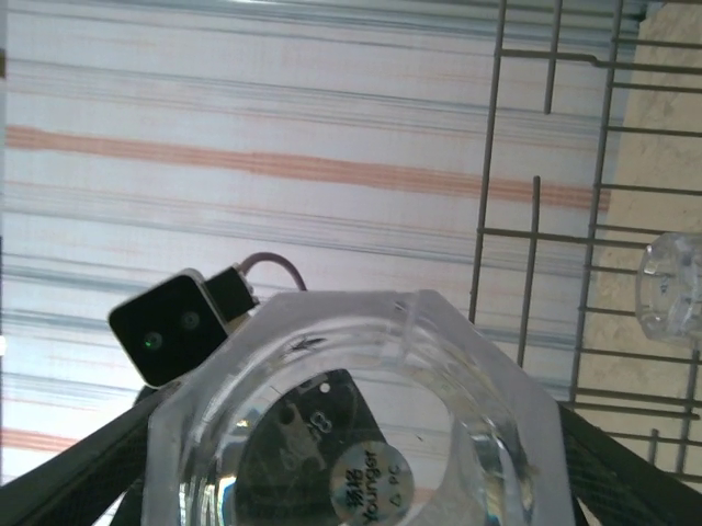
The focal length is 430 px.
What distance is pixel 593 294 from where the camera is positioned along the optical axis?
59.6cm

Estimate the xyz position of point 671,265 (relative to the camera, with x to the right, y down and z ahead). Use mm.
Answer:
(194, 3, 257)

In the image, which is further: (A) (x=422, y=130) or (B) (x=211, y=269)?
(B) (x=211, y=269)

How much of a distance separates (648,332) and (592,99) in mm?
485

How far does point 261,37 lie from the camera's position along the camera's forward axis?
654mm

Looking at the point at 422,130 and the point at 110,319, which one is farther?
the point at 422,130

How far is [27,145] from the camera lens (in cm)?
69.6

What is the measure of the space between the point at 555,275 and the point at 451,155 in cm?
24.7

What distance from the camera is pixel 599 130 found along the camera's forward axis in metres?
0.634

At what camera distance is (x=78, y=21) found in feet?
2.189

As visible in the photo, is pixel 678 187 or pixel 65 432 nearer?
pixel 678 187

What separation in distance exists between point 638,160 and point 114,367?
840mm

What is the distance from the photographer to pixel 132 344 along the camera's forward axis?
7.46 inches

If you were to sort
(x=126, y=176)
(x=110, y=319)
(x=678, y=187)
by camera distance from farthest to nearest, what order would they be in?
(x=126, y=176) > (x=678, y=187) > (x=110, y=319)

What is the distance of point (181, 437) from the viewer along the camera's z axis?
73mm

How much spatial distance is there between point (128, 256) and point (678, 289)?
72.0 cm

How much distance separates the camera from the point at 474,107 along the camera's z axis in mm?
645

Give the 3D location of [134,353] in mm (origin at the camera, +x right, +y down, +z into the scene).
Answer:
(-95, 41, 190)

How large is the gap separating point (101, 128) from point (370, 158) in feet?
1.419

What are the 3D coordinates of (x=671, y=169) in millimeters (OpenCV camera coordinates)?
(350, -99, 463)

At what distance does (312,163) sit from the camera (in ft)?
2.213

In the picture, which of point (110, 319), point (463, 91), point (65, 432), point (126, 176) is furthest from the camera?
point (65, 432)

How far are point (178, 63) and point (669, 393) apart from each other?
2.528ft
